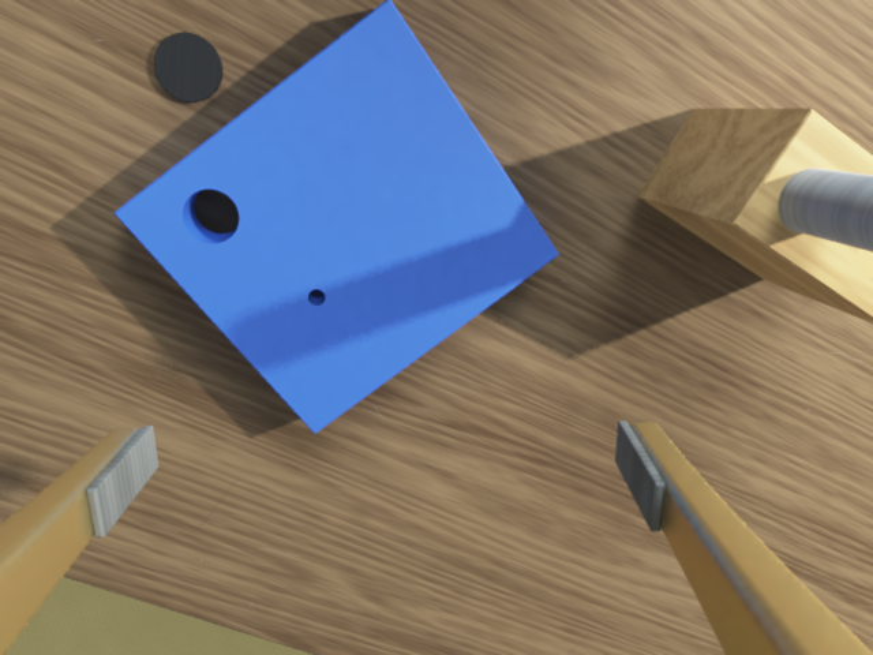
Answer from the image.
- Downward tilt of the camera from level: 71°
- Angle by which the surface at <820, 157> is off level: 0°
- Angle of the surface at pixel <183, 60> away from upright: 90°
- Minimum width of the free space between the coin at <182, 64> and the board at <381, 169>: 1.0 centimetres
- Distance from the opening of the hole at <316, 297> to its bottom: 0.9 centimetres
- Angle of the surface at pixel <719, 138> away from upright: 0°
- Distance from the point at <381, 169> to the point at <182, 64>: 6.6 centimetres
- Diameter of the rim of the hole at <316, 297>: 0.5 centimetres
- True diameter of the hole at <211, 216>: 1.6 centimetres
